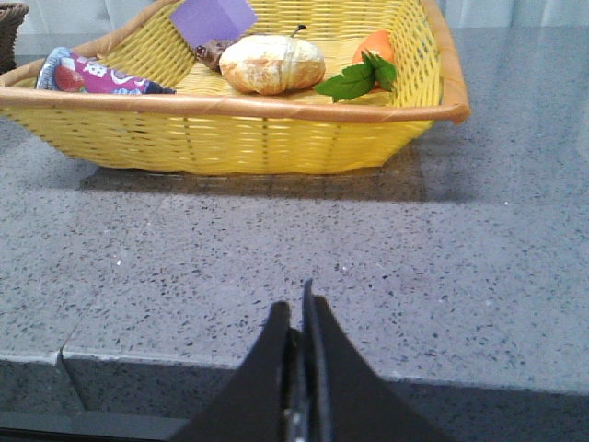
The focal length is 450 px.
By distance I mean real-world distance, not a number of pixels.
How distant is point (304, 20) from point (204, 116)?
37.2 centimetres

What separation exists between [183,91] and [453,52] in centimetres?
25.9

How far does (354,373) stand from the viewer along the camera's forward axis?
0.079 m

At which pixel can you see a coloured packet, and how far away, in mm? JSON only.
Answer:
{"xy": [93, 75], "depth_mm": 291}

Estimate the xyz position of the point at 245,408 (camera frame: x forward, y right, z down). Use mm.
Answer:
(70, -7, 30)

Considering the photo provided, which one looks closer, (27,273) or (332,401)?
(332,401)

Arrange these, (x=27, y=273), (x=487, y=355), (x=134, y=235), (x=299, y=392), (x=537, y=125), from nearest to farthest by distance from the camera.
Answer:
(x=299, y=392), (x=487, y=355), (x=27, y=273), (x=134, y=235), (x=537, y=125)

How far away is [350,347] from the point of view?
3.46 inches

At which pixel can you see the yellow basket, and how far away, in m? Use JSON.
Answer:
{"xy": [231, 133], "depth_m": 0.264}

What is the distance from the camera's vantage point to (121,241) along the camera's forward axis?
0.839 ft

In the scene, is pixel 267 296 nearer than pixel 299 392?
No

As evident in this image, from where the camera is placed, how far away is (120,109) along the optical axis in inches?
9.97

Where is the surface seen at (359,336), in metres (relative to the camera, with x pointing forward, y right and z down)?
(0.193, 0.029, 0.054)

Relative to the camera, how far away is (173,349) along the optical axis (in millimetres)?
191

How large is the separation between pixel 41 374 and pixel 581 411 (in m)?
0.218

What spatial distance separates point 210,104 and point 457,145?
197mm

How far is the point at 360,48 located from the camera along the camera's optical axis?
0.429 meters

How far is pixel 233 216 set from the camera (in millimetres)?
272

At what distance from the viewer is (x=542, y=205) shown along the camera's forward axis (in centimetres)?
27.2
